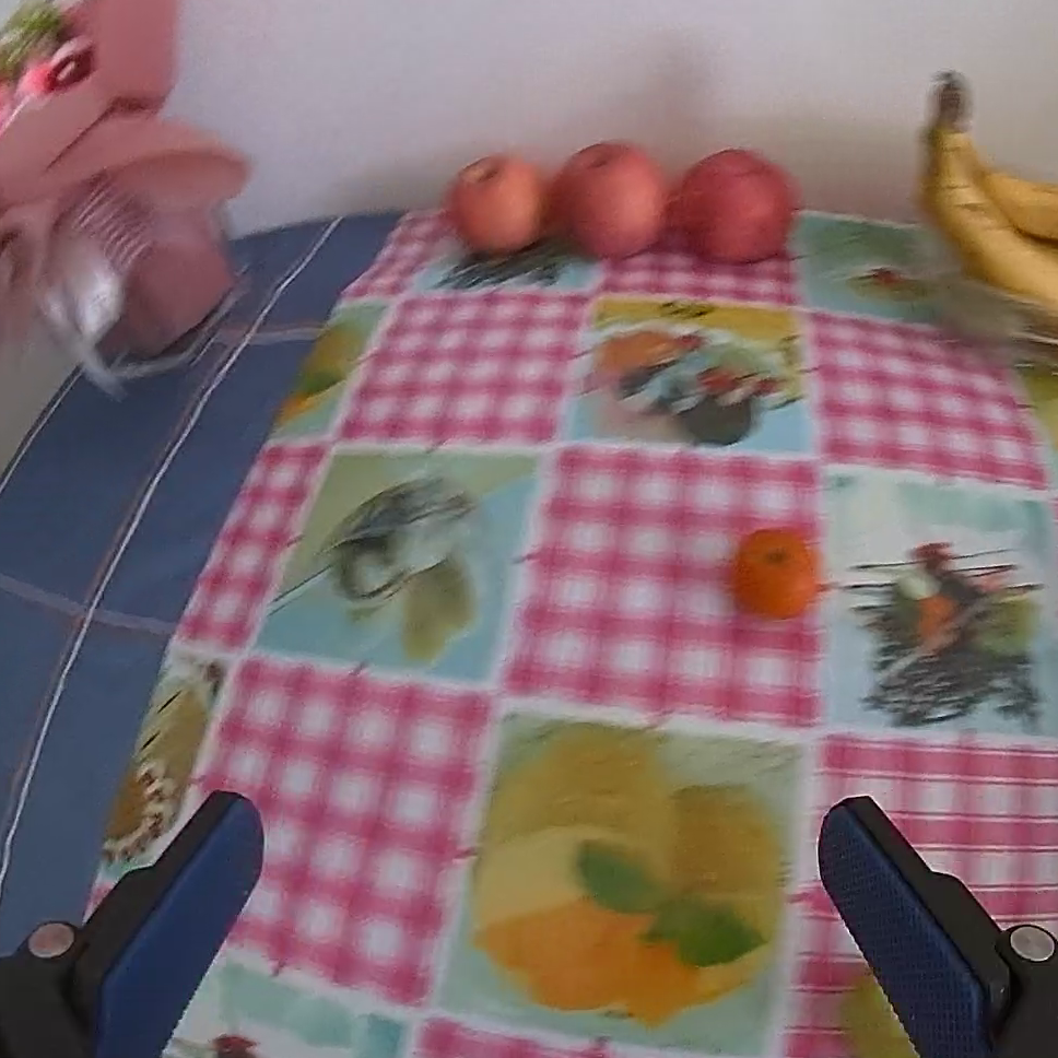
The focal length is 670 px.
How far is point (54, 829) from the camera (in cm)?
26.1
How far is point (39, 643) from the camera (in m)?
0.321
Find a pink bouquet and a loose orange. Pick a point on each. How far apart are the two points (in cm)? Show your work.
Pink bouquet: at (77, 149), depth ≈ 23.8 cm
Loose orange: at (776, 572), depth ≈ 23.7 cm
Gap in the image plane ≈ 41.1 cm
Depth gap = 23.8 - 23.7 = 0.1 cm
Total distance = √(gap in the image plane² + depth gap²) = √(41.1² + 0.1²) = 41.1 cm
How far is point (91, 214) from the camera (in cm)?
27.7
